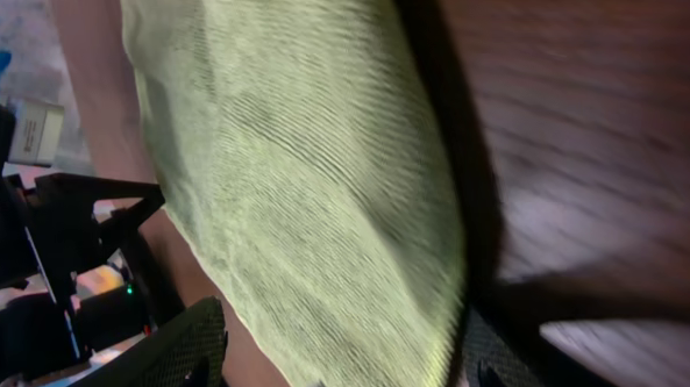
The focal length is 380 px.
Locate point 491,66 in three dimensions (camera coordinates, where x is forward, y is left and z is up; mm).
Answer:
(76, -30, 26)

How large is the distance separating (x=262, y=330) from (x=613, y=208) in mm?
181

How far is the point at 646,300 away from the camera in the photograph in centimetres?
6.6

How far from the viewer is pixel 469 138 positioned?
0.277 feet

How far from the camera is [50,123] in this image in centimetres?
23.9

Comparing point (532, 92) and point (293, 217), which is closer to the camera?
point (532, 92)

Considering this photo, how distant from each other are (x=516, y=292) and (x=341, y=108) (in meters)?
0.07

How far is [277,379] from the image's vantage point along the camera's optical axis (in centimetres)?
22.7

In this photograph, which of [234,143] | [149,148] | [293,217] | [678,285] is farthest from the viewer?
[149,148]

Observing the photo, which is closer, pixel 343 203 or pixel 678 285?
pixel 678 285

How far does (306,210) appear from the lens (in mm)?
142

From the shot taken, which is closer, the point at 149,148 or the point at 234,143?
the point at 234,143

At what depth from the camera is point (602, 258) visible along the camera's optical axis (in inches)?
2.75

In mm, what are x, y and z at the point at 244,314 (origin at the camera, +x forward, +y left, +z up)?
(226, 60, -72)

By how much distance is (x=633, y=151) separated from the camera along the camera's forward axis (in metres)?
0.06

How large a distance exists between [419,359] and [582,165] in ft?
0.24

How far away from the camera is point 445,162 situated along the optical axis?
0.09 meters

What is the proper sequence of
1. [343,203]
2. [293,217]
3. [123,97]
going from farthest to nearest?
[123,97]
[293,217]
[343,203]

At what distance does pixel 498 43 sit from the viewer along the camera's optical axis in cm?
7.4

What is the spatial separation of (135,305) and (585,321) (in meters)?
0.47

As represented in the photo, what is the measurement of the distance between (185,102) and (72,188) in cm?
12.3

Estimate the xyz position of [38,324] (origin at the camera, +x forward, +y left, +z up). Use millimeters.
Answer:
(350, 288, -124)

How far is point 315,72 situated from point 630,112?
0.08 m
